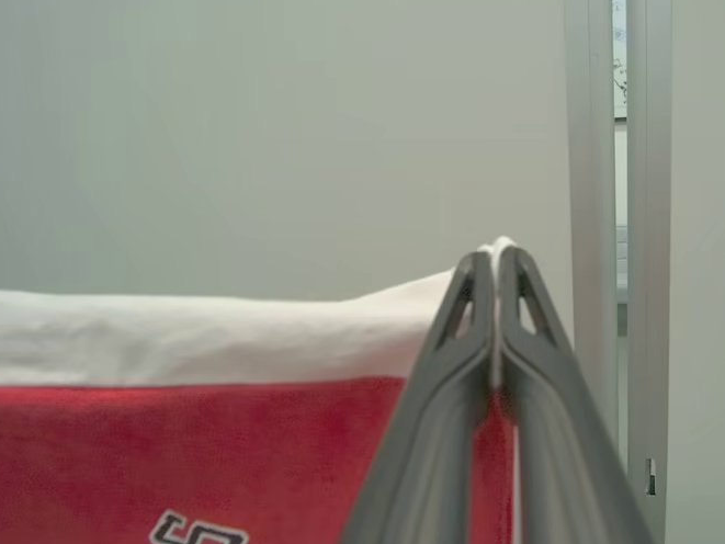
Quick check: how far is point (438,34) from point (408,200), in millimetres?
~143 millimetres
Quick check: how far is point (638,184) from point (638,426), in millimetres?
~213 millimetres
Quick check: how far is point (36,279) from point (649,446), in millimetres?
~672 millimetres
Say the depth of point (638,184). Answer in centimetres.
Approximately 39 centimetres.
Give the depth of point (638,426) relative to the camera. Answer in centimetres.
Approximately 45 centimetres.
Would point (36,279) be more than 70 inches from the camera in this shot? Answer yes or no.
No.
